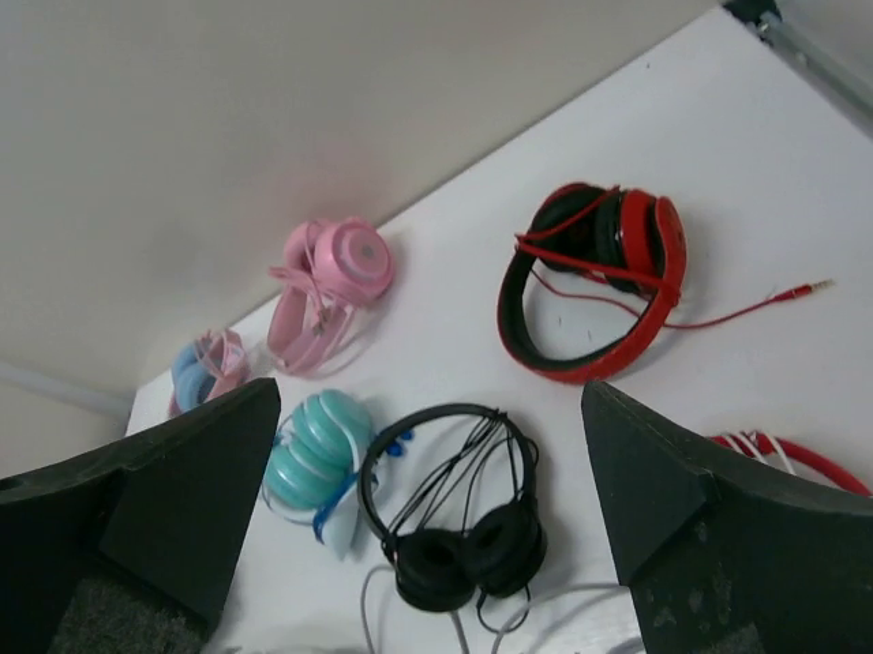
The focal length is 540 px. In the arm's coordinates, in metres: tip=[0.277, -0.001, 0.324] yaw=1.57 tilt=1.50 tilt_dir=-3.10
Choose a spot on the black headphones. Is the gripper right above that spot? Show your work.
Black headphones: at (495, 557)
Spot straight below the gripper: (712, 571)
Error right in the image ~ -0.132 m
Error up in the image ~ 0.015 m
Image right, in the arm's axes = (cos(yaw), sin(yaw)) = (cos(1.57), sin(1.57)) = (0.001, 1.000)
Image up, in the arm's axes = (-sin(yaw), cos(yaw)) = (-1.000, 0.001)
Move = error right * image right + error up * image up = -0.132 * (0.001, 1.000) + 0.015 * (-1.000, 0.001) = (-0.015, -0.132) m
Target = tip + move = (0.277, -0.001) + (-0.015, -0.132) = (0.262, -0.133) m
Length of the move = sqrt((-0.015)**2 + (-0.132)**2) = 0.133 m
Lined up (within 0.02 m)? 0.133 >= 0.02, so no
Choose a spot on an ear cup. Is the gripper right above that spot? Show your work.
Ear cup: at (434, 585)
Spot straight below the gripper: (712, 571)
Error right in the image ~ -0.184 m
Error up in the image ~ 0.001 m
Image right, in the arm's axes = (cos(yaw), sin(yaw)) = (cos(1.57), sin(1.57)) = (0.001, 1.000)
Image up, in the arm's axes = (-sin(yaw), cos(yaw)) = (-1.000, 0.001)
Move = error right * image right + error up * image up = -0.184 * (0.001, 1.000) + 0.001 * (-1.000, 0.001) = (-0.001, -0.184) m
Target = tip + move = (0.277, -0.001) + (-0.001, -0.184) = (0.276, -0.185) m
Length of the move = sqrt((-0.001)**2 + (-0.184)**2) = 0.184 m
Lined up (within 0.02 m)? 0.184 >= 0.02, so no
